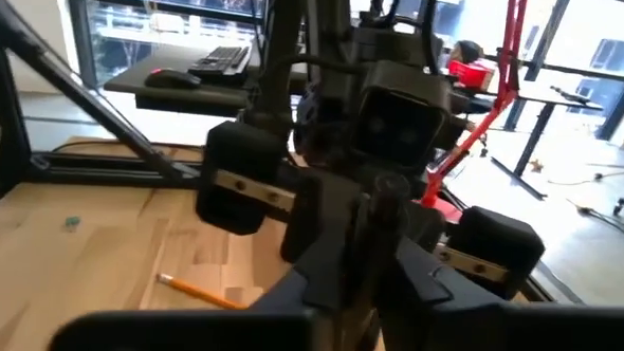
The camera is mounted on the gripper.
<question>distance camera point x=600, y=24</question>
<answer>Roughly 146.7 in.</answer>
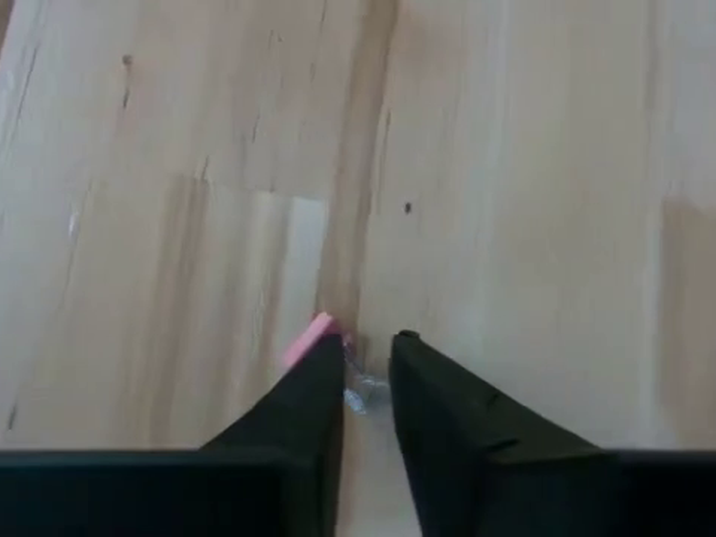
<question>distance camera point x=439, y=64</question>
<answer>Roughly 5.3 in.</answer>
